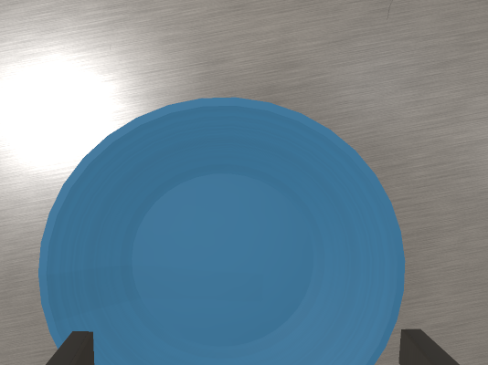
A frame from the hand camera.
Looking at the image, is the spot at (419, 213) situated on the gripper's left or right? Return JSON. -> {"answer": "right"}
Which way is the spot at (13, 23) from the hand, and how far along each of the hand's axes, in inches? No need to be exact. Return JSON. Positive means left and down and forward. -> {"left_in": 4, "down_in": -5, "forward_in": 2}
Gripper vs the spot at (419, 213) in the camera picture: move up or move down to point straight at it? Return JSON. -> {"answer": "up"}
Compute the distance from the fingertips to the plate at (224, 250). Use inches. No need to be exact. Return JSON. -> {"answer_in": 2}
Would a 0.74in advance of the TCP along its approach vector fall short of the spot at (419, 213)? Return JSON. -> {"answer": true}
